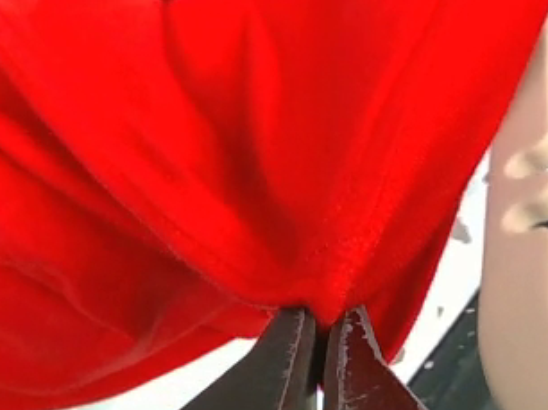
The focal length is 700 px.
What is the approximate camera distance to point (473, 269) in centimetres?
34.4

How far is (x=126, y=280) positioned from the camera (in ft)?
0.682

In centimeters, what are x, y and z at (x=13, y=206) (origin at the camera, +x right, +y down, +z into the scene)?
(-7.2, 0.0, 20.4)

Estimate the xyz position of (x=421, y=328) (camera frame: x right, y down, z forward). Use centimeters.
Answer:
(7.1, 5.9, 33.1)

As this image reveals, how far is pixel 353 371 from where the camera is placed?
97 millimetres

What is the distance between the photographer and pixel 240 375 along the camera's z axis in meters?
0.098

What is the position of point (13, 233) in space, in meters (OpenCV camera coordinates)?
(-0.072, 0.008, 0.204)

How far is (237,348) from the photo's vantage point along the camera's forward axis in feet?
0.999

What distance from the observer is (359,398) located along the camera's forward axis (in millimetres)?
88

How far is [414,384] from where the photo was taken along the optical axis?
326 mm

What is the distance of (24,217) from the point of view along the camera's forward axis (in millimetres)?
204

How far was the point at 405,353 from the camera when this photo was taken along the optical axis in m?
0.327
